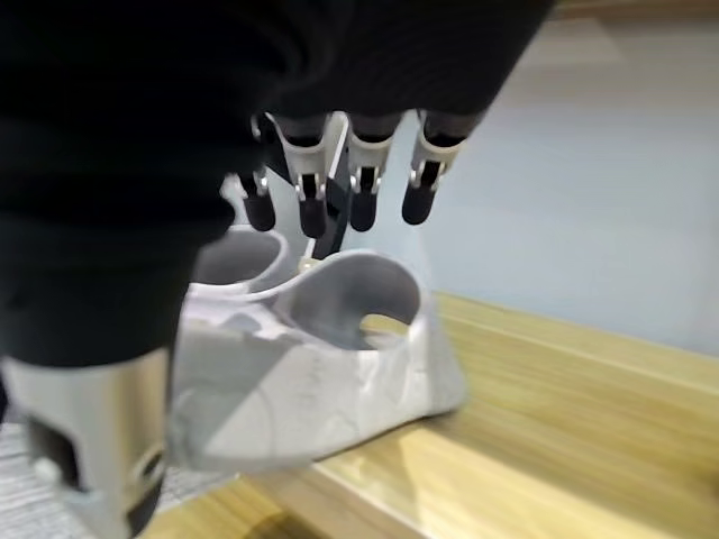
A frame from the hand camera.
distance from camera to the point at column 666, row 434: 18.6 cm
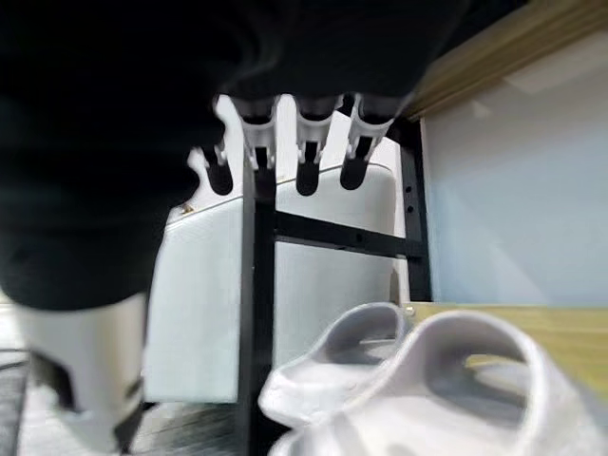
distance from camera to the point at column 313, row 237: 40.8 cm
